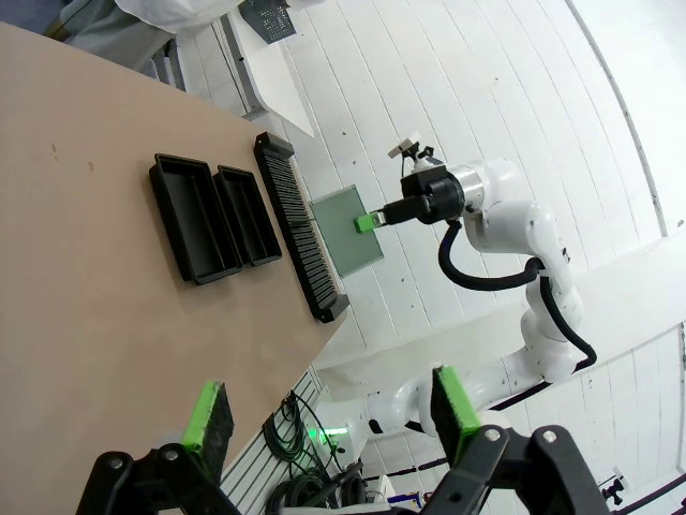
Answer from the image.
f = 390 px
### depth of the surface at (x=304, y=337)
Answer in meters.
0.818 m

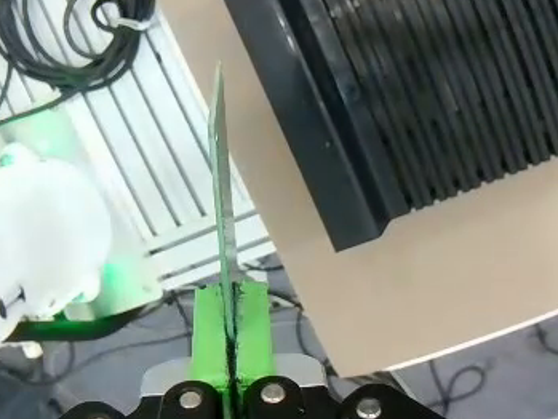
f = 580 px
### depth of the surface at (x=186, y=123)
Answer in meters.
0.538 m

